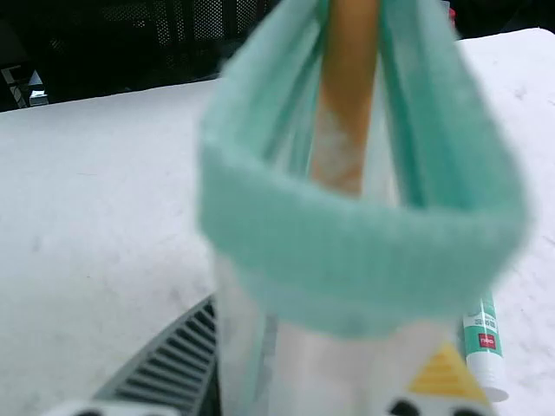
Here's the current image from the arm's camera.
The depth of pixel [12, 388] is 21.9 cm.
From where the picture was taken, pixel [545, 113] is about 44.1 cm away.
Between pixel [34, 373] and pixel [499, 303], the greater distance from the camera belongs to pixel [499, 303].
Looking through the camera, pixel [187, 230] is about 30.4 cm away.
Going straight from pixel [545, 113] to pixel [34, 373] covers 53.1 cm.
